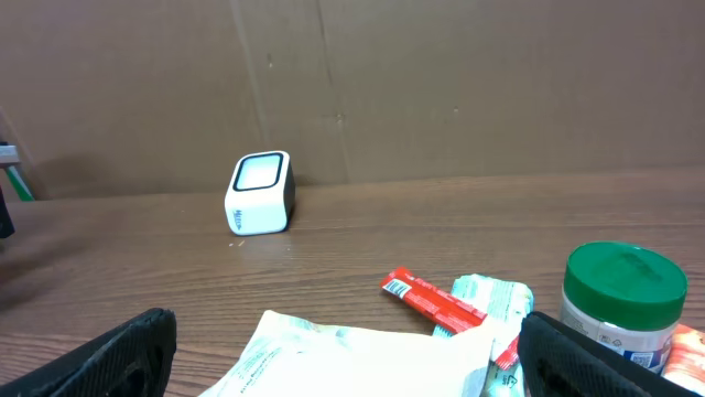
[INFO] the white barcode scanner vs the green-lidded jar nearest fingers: The green-lidded jar.
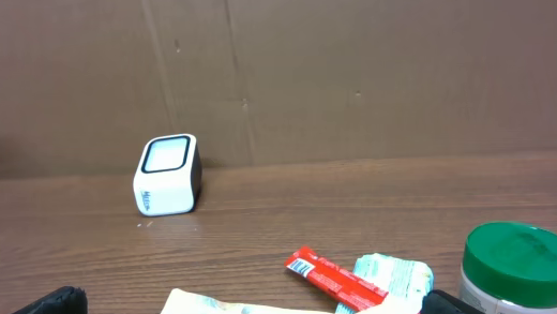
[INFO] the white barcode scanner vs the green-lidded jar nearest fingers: The green-lidded jar.
